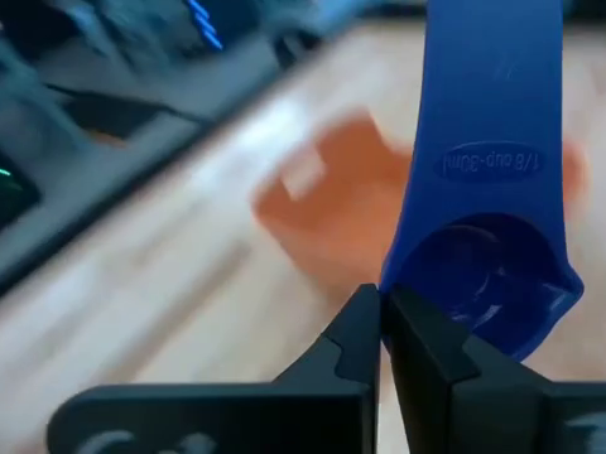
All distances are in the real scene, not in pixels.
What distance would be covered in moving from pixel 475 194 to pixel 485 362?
5.7cm

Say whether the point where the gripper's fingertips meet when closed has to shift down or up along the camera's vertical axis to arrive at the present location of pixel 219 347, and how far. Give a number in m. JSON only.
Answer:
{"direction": "down", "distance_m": 0.080}

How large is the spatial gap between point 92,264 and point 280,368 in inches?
11.13

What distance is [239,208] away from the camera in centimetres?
48.1

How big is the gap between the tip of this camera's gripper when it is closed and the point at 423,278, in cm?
1.9

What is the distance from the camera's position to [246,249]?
428mm

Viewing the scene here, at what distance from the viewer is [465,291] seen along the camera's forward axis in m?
0.121

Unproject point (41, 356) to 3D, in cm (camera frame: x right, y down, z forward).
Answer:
(-24.3, 12.1, 40.5)

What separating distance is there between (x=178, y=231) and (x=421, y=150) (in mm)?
416

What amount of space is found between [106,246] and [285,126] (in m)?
0.276

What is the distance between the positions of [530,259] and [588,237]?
27.1 centimetres

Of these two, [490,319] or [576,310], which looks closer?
[490,319]

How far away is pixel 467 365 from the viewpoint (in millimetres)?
61

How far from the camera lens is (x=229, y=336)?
352 mm

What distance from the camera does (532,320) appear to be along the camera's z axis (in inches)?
4.57

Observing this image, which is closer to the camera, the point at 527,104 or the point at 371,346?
the point at 371,346

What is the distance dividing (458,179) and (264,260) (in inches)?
12.42

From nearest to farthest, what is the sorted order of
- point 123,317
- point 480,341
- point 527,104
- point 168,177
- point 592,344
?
point 480,341 < point 527,104 < point 592,344 < point 123,317 < point 168,177

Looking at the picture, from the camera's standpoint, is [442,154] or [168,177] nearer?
[442,154]

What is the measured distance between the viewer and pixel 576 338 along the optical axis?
0.878ft

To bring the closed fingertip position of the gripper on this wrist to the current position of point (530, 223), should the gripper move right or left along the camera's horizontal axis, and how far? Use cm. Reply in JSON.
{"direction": "right", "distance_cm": 4.2}

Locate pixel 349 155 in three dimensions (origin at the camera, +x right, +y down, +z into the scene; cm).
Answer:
(4.4, -6.7, 38.2)

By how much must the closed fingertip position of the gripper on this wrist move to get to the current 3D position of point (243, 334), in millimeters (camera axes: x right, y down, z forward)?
(-70, 71, 240)

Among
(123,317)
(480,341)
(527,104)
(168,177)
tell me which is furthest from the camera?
(168,177)

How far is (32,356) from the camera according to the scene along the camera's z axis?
1.340 feet

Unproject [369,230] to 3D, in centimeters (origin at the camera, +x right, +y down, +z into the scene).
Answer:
(6.5, 0.3, 39.2)

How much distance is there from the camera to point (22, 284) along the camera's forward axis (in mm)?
489
